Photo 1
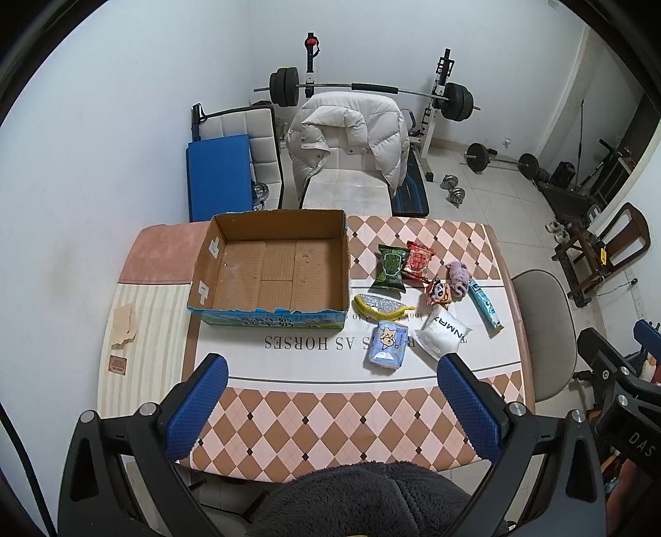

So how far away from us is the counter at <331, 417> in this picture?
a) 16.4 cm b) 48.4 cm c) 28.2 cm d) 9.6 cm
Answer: b
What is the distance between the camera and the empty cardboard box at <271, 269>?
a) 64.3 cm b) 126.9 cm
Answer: a
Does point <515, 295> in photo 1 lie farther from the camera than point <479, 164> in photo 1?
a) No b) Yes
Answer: a
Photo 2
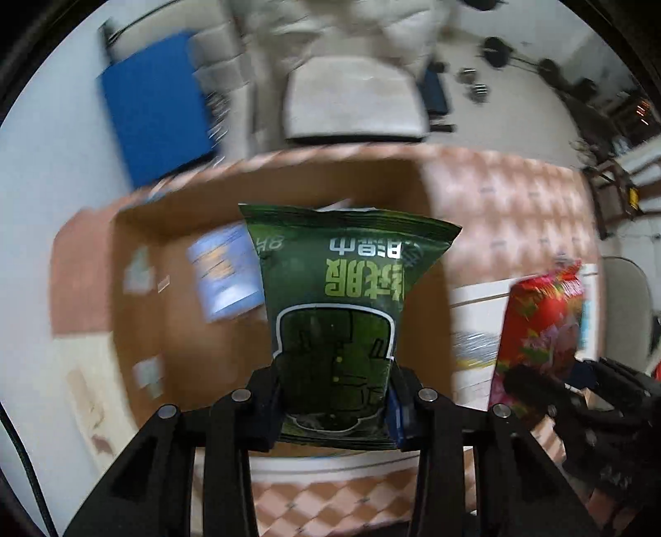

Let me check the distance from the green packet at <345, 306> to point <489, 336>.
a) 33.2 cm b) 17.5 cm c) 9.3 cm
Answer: a
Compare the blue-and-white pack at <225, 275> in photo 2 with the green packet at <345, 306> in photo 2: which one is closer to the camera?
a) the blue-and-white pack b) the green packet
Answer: b
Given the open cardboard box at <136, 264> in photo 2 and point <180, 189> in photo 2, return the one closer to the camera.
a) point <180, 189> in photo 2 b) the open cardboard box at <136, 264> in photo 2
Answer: a
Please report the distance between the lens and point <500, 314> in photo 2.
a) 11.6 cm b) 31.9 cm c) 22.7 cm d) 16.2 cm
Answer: b
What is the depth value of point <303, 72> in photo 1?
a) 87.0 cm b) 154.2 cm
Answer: b
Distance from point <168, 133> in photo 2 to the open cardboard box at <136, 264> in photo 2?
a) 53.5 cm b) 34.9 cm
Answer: a
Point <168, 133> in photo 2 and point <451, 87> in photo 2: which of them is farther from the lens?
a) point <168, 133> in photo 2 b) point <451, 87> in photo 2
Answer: b
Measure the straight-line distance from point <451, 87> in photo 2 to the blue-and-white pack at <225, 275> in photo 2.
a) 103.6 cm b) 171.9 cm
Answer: b
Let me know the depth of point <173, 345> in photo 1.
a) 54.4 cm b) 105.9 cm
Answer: a
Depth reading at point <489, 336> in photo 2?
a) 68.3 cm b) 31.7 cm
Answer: b
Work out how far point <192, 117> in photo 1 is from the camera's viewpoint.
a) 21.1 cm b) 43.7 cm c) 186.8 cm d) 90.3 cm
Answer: d
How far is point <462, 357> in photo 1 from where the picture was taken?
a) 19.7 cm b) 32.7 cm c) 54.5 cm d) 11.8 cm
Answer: c
